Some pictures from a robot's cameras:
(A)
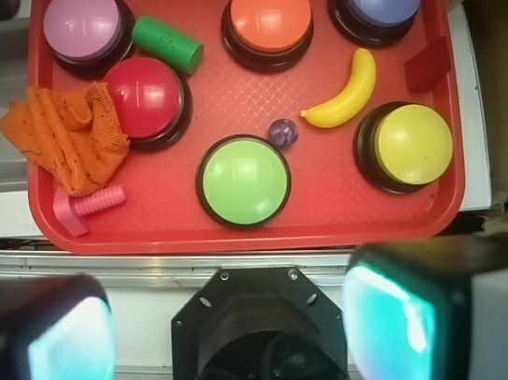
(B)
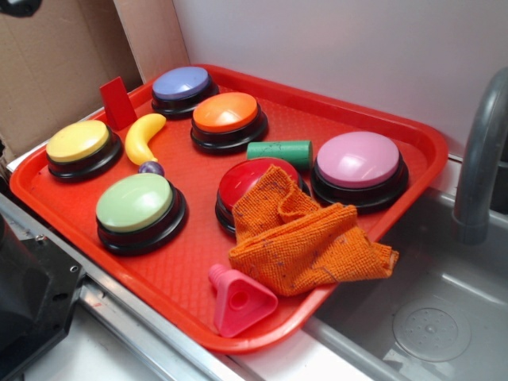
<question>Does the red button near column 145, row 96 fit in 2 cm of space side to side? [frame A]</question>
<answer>No</answer>
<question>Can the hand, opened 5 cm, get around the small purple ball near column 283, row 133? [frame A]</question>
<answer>Yes</answer>
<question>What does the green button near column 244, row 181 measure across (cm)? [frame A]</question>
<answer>8.2</answer>
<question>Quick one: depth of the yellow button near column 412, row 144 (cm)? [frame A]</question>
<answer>26.2</answer>
